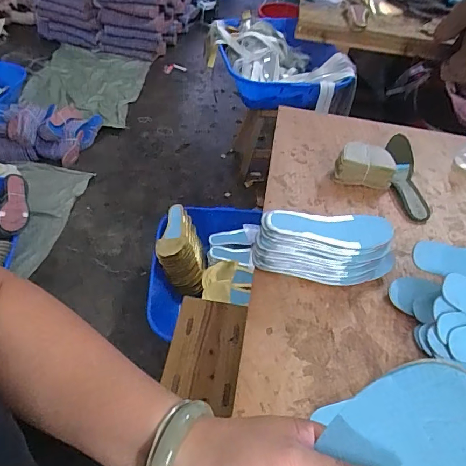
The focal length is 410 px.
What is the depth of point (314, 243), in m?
0.78
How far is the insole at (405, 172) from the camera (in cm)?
104.7
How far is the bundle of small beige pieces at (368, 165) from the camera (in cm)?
104.7
